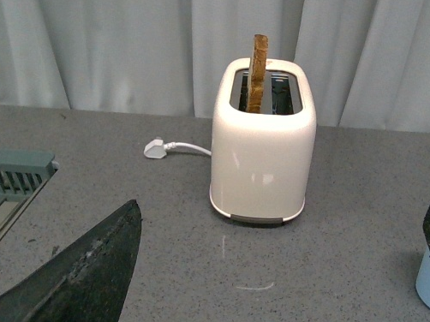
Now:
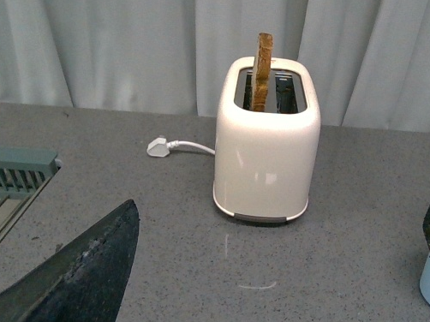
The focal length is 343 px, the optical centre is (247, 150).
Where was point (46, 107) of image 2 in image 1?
[43, 109]
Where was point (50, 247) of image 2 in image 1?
[46, 250]
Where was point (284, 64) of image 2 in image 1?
[280, 65]
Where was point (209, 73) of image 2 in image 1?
[206, 74]
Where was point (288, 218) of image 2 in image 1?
[284, 219]
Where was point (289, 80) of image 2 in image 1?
[285, 81]
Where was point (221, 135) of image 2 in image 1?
[217, 137]
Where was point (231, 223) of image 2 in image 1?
[228, 225]
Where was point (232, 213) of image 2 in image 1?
[229, 214]
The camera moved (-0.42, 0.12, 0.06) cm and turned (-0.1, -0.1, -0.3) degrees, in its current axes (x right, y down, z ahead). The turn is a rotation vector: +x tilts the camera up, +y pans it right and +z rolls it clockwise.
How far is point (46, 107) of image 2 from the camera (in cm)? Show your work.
In image 1: (43, 109)
Lens distortion: small
Without the rotation = (43, 109) rotated by (0.1, 0.1, 0.3) degrees = (44, 107)
Parallax in x = 44 − 46 = -2 px, too small to triangulate
Depth by eye ≈ 73.3 cm
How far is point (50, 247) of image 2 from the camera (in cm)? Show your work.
In image 1: (46, 250)
Lens distortion: small
Without the rotation = (46, 250) rotated by (0.1, 0.1, 0.3) degrees = (46, 248)
Parallax in x = 46 − 50 = -4 px, too small to triangulate
Depth by eye ≈ 42.3 cm
